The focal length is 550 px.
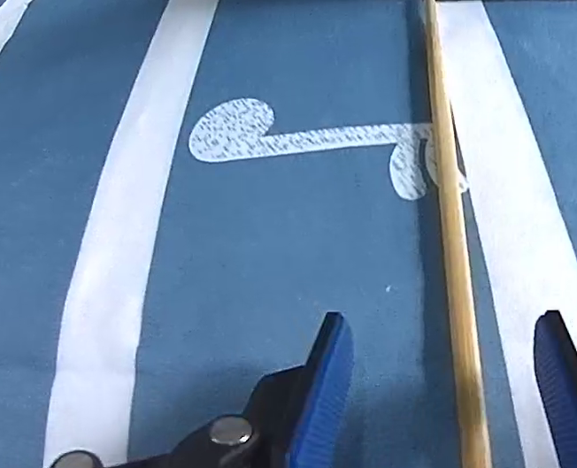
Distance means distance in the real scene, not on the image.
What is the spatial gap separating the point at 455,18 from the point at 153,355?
19.1 centimetres

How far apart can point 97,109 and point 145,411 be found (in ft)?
0.43

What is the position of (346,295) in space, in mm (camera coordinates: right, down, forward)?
(16, 17, 153)

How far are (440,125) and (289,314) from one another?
0.09 m

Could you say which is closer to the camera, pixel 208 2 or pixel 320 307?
pixel 320 307

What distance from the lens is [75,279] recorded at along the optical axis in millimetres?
171

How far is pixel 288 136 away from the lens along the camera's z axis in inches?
7.63

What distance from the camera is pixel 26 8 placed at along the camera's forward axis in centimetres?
29.2

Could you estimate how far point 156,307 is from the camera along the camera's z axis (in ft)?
0.53

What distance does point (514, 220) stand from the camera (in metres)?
0.16

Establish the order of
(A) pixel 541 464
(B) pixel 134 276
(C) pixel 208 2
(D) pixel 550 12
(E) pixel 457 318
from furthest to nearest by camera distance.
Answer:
(C) pixel 208 2 → (D) pixel 550 12 → (B) pixel 134 276 → (E) pixel 457 318 → (A) pixel 541 464

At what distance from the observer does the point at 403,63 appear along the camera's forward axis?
21.1cm

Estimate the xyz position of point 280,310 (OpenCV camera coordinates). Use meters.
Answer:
(-0.003, 0.022, 0.154)

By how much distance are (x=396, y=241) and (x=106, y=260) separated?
3.71 inches

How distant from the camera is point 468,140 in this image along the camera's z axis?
18.1cm

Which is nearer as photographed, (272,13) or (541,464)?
(541,464)

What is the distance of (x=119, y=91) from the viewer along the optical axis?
0.23 m

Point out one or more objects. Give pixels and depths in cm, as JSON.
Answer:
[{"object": "bamboo chopstick", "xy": [457, 238], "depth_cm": 15.4}]
